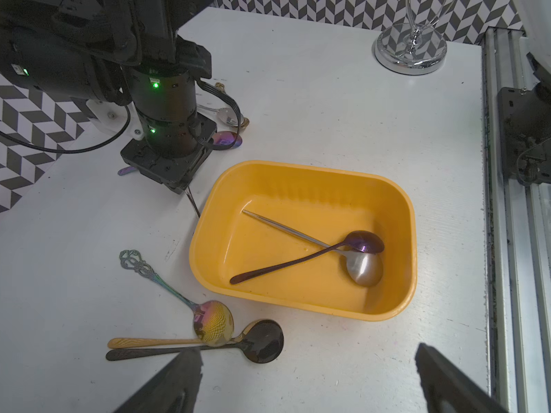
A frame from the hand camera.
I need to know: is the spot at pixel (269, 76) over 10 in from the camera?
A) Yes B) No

A

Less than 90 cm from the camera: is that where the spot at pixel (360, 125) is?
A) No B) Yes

B

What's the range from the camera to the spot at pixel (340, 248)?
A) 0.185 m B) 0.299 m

B

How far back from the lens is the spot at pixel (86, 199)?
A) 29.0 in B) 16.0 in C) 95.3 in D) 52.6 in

B

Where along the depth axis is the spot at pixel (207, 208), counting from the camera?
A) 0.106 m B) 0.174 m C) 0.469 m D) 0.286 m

D

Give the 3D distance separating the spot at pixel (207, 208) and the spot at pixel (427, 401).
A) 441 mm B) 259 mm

B

